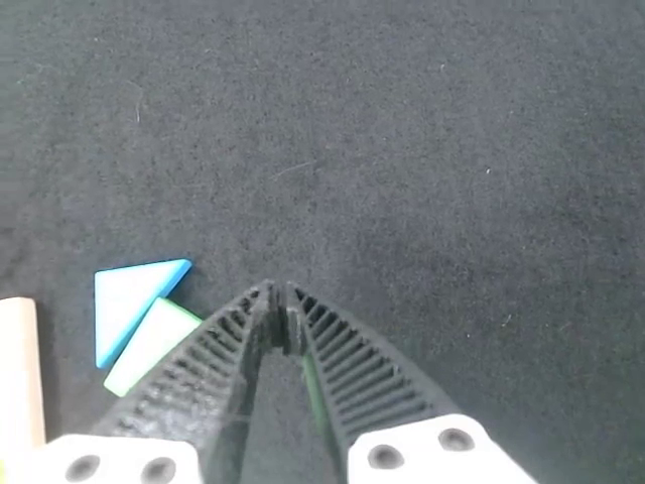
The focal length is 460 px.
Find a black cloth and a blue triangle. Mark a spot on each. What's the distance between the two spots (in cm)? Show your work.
Black cloth: at (426, 161), depth: about 17.5 cm
Blue triangle: at (126, 291), depth: about 16.7 cm
Offset in the image plane: about 12.2 cm
Depth offset = 17.5 - 16.7 = 0.8 cm
Total distance = sqrt(offset in the image plane^2 + depth offset^2) = sqrt(12.2^2 + 0.8^2) = 12.2 cm
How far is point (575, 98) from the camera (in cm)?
17.6
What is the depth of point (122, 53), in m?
0.197
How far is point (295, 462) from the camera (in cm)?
15.7
